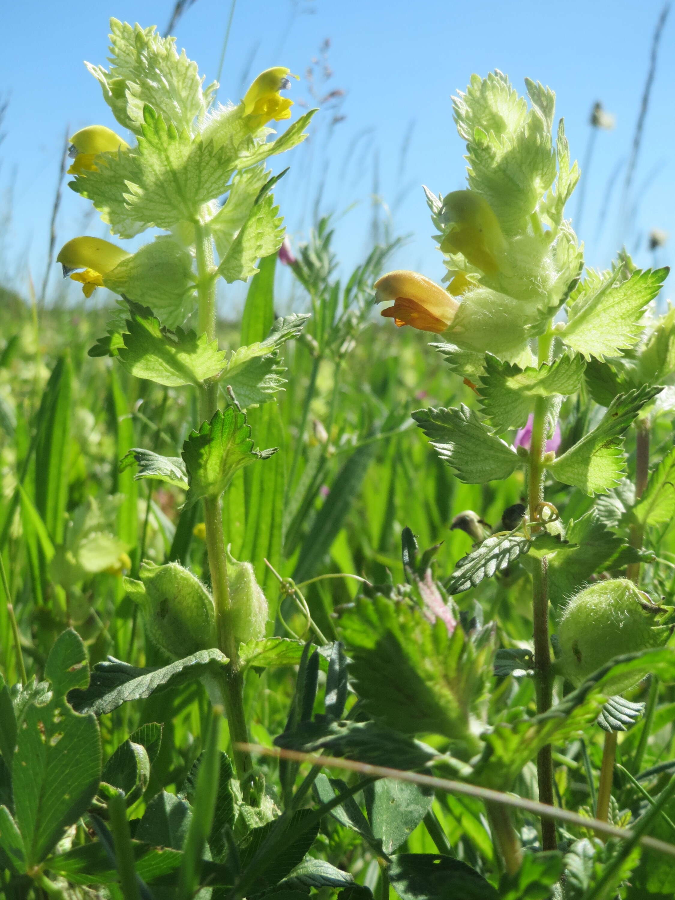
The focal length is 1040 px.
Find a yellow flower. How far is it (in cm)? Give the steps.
Pixel: (418, 301)
Endpoints: (375, 289), (456, 310)
Size in pixels = sqrt((456 - 375)^2 + (310 - 289)^2) = 84 px
Physical size ≈ 1.4 cm
Distance = focal length * physical size / size in pixels = 1040 * 1.4 / 84 = 17.3 cm
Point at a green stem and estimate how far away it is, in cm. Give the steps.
Pixel: (217, 524)
Endpoints: (199, 227), (244, 789)
Size in pixels = sqrt((244 - 199)^2 + (789 - 227)^2) = 564 px
Physical size ≈ 9.1 cm
Distance = focal length * physical size / size in pixels = 1040 * 9.1 / 564 = 16.8 cm
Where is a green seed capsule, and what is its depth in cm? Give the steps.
Pixel: (175, 608)
Endpoints: (143, 563), (202, 649)
Size in pixels = sqrt((202 - 143)^2 + (649 - 563)^2) = 104 px
Physical size ≈ 1.7 cm
Distance = focal length * physical size / size in pixels = 1040 * 1.7 / 104 = 17.0 cm
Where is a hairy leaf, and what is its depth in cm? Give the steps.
Pixel: (139, 680)
Endpoints: (68, 700), (225, 657)
Size in pixels = sqrt((225 - 68)^2 + (700 - 657)^2) = 163 px
Physical size ≈ 2.4 cm
Distance = focal length * physical size / size in pixels = 1040 * 2.4 / 163 = 15.3 cm
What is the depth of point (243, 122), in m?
0.17
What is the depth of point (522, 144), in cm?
15.8
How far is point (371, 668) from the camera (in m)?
0.13
